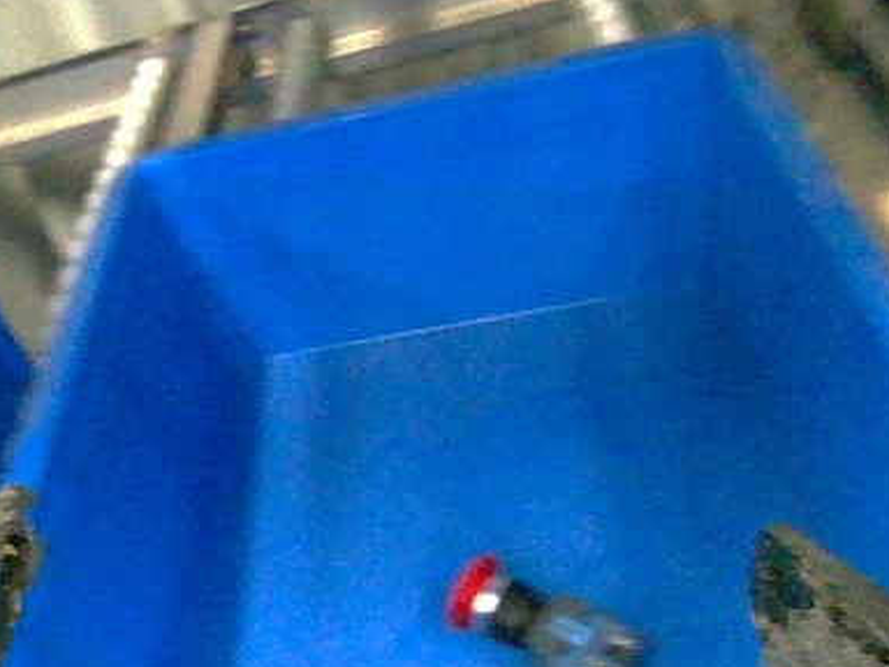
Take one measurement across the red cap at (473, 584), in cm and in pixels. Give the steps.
Physical size ≈ 3.8 cm
Edge pixels: (452, 623), (490, 554)
Size in pixels = √((490 − 452)² + (623 − 554)²) = 79 px
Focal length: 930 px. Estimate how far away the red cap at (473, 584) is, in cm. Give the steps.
Distance from the camera = focal length × physical size ÷ size in pixels = 930 × 3.8 ÷ 79 = 44.7 cm
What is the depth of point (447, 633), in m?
0.446
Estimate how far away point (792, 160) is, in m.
0.388
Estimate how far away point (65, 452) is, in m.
0.397
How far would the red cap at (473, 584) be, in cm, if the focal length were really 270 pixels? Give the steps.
Distance from the camera = focal length × physical size ÷ size in pixels = 270 × 3.8 ÷ 79 = 13.0 cm
